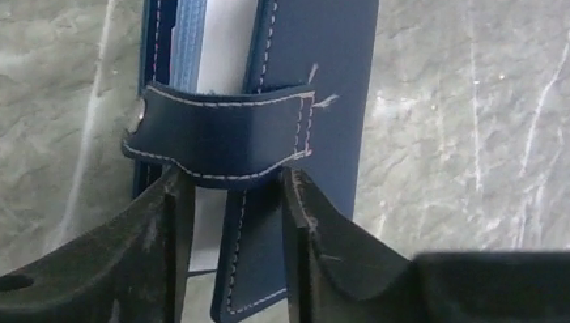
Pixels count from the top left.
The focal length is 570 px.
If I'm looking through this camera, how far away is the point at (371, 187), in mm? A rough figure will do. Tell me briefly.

The point at (371, 187) lies at roughly 228mm from the camera.

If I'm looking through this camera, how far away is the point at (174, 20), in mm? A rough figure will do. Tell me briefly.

The point at (174, 20) lies at roughly 153mm from the camera.

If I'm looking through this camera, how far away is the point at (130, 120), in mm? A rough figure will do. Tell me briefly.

The point at (130, 120) lies at roughly 161mm from the camera.

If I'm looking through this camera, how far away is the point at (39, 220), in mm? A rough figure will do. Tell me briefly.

The point at (39, 220) lies at roughly 155mm from the camera.

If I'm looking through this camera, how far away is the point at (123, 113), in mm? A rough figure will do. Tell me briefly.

The point at (123, 113) lies at roughly 162mm from the camera.

